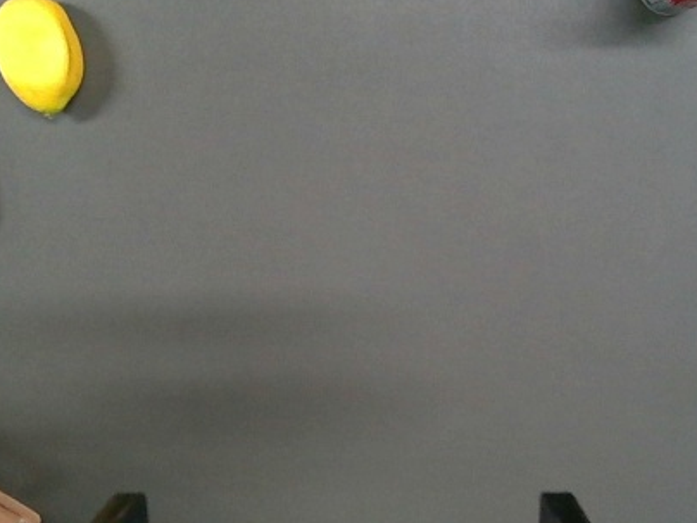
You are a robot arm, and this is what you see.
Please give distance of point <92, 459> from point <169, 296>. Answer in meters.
0.175 meters
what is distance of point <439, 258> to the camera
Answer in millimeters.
561 millimeters
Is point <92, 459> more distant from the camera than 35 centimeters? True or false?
true
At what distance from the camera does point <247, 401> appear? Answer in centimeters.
59.3 centimeters
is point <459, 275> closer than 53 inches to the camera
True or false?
true
